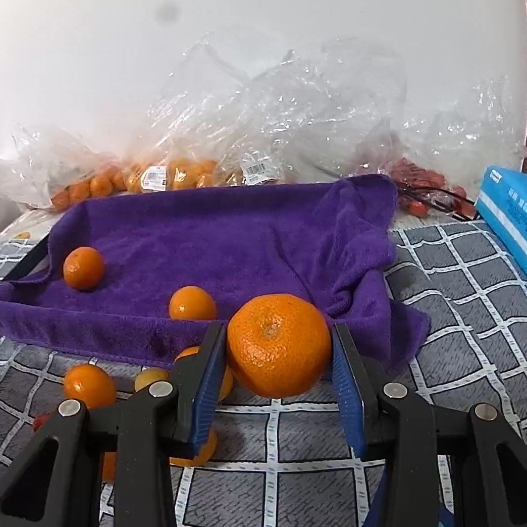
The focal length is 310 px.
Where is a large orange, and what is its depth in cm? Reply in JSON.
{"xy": [278, 340], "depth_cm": 10.2}
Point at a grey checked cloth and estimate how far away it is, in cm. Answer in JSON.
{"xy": [273, 472], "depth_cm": 12.3}
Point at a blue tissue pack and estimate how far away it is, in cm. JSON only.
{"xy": [506, 203], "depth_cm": 24.4}
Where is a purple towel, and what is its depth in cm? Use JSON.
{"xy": [312, 242], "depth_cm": 28.7}
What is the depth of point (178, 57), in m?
0.416
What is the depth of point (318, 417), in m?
0.149
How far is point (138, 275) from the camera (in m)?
0.261
